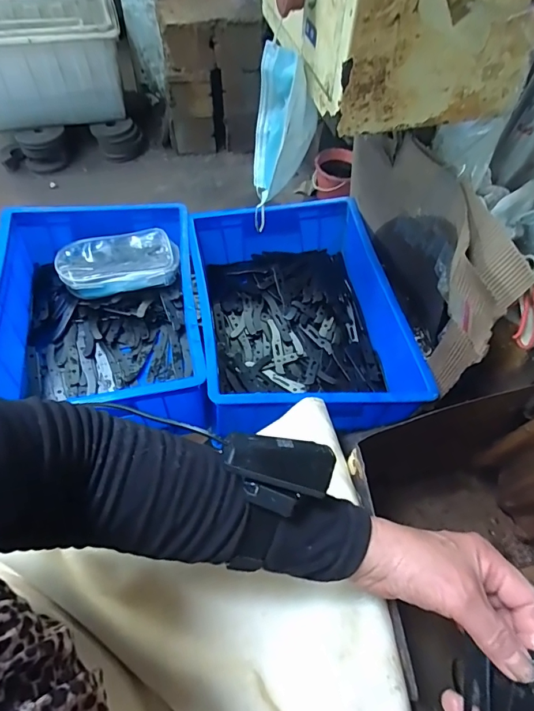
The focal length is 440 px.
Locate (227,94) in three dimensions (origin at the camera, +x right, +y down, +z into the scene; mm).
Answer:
(-182, -1205, 2008)

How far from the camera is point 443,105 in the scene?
42.8 centimetres

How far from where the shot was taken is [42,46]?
1.710m

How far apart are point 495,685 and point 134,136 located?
2.269 m

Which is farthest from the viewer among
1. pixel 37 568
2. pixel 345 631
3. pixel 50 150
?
pixel 50 150

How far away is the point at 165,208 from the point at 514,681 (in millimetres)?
770

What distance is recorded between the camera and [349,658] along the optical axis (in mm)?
350

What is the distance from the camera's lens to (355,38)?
1.165 ft

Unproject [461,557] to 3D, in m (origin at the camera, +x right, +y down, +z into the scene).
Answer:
(0.129, 0.135, 0.290)

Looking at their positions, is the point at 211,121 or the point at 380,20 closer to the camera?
the point at 380,20

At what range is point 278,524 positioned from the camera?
0.944ft

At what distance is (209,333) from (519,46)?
450 mm

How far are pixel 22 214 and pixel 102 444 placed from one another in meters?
0.627

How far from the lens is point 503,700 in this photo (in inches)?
10.90

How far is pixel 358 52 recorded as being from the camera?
363mm

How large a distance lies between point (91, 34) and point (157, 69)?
480mm

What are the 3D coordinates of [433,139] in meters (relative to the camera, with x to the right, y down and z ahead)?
(0.231, -0.301, 0.606)

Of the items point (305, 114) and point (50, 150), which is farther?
point (50, 150)

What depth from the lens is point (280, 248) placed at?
841mm

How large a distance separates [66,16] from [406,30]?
6.211 ft

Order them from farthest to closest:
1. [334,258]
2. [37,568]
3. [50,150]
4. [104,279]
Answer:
[50,150]
[334,258]
[104,279]
[37,568]

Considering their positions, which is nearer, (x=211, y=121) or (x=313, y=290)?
(x=313, y=290)

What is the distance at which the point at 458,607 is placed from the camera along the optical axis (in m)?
0.272
